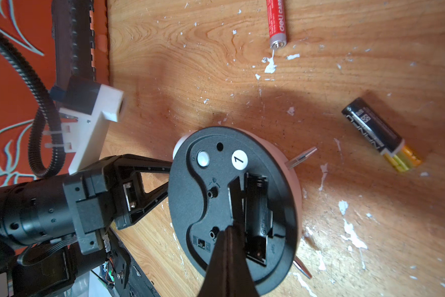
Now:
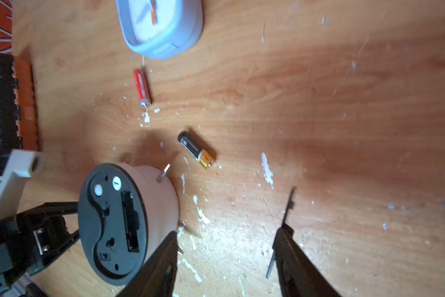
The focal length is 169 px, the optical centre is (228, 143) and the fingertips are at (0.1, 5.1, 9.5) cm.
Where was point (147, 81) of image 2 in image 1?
[285, 6]
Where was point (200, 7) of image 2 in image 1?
out of view
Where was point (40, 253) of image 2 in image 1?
[128, 208]
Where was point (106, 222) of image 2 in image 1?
[211, 205]
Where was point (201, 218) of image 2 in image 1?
[348, 236]
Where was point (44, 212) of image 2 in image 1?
[132, 166]
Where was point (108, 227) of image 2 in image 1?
[214, 212]
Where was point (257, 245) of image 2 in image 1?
out of view
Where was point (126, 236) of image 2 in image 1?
[242, 235]
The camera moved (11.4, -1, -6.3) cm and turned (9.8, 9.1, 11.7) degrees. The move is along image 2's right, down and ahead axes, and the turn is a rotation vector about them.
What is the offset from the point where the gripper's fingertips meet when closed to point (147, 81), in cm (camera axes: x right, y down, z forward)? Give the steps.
In image 1: (285, 6)
Lens distortion: small
With the camera's turn undone = (285, 6) rotated by (-9.8, -9.1, -11.7) degrees = (230, 46)
Disparity in x = 230 - 147 = 83 px
Pixels from centre = 230 - 228 = 2 px
Depth = (focal length * move right - pixels from centre * move ahead) / disparity = (169 * 11.4 - 2 * (-6.3)) / 83 = (1926.6 - (-12.6)) / 83 = 1939.2 / 83 = 23.4 cm
Right of the camera: about -11.2 cm
Down from the camera: about -8.0 cm
From the fingertips = (right, down, depth) - fingertips = (-11.2, -8.0, 23.4) - (0.1, 5.1, 9.5) = (-11.3, -13.1, 13.9) cm
Would closing now pinch that exact spot? no
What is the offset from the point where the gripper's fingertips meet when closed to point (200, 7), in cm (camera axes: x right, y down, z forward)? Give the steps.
In image 1: out of view, so can't triangulate
Estimated depth: about 18.3 cm
Right of the camera: about -3.0 cm
Down from the camera: about -13.7 cm
From the fingertips = (right, down, depth) - fingertips = (-3.0, -13.7, 18.3) - (0.1, 5.1, 9.5) = (-3.1, -18.8, 8.8) cm
Would closing now pinch that exact spot? no
